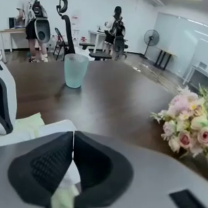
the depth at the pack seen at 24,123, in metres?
0.141 metres.

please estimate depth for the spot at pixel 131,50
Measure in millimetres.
4589 millimetres.

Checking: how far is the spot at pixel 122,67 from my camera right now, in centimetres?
60.9 centimetres.

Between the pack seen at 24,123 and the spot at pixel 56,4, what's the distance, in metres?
3.479 metres.

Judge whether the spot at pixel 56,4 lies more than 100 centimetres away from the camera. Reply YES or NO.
YES.

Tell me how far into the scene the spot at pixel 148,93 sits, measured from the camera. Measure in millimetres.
442 millimetres.

